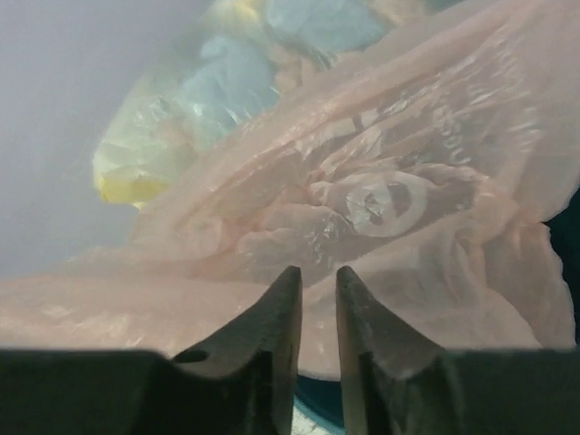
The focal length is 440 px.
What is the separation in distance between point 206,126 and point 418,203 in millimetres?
267

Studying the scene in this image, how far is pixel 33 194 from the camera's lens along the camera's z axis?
66.3 centimetres

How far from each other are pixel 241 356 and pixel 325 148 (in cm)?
17.8

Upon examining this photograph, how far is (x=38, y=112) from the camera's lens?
2.016 ft

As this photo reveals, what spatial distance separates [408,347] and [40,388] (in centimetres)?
5.9

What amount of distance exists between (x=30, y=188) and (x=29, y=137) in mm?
79

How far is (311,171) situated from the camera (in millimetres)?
243

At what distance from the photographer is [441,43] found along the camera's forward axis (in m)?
0.219

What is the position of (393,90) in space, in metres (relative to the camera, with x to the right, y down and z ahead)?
(0.055, -0.067, 0.228)

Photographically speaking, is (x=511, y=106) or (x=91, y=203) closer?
(x=511, y=106)

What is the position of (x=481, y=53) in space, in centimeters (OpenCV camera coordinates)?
(9.9, -8.4, 21.6)

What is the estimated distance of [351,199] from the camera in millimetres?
226

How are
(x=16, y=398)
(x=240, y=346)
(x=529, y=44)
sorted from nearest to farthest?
(x=16, y=398) < (x=240, y=346) < (x=529, y=44)

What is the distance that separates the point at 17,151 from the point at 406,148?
0.588m

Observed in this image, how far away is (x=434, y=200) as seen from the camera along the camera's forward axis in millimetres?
212

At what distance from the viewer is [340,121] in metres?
0.233

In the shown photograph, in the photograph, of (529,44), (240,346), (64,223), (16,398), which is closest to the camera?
(16,398)

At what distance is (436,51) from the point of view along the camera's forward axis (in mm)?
219

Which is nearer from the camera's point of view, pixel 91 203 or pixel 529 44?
pixel 529 44

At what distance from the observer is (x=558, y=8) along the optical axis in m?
0.205

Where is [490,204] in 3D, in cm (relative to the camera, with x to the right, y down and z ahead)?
(9.7, -0.6, 20.5)

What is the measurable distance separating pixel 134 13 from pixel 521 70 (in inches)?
22.80

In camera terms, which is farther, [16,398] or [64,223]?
[64,223]
